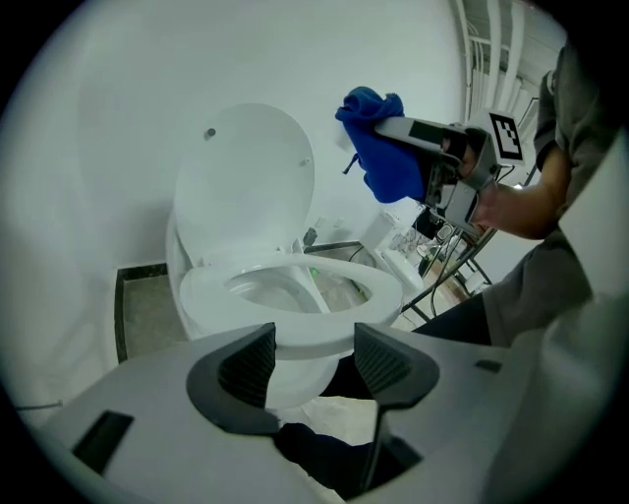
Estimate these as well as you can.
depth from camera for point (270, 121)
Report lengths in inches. ~9.8 inches
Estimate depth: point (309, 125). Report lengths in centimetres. ~51.6 centimetres
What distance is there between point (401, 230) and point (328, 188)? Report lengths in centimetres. ~71.9 centimetres
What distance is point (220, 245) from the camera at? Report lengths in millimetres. ~347 millimetres
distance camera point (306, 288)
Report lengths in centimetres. ~46.3 centimetres
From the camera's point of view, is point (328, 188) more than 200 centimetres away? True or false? false
